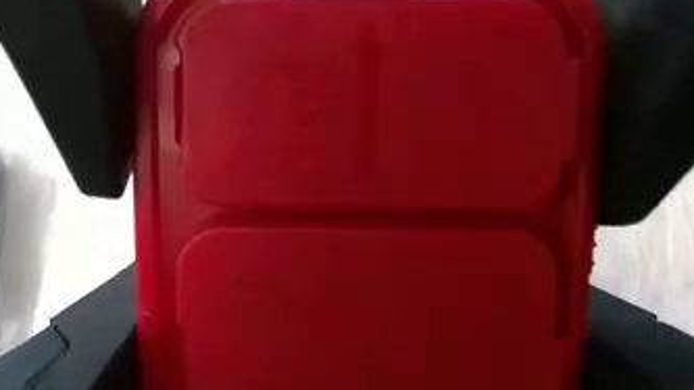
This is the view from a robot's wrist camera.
The distance of the red cap at pixel column 363, row 190 from the surface at column 271, row 224 is about 0.9 centimeters.
From the surface at column 319, row 326 to the surface at column 649, row 351 it is 3.3 centimeters.
From where the picture was taken, the surface at column 649, row 351 is about 7.2 centimeters away.
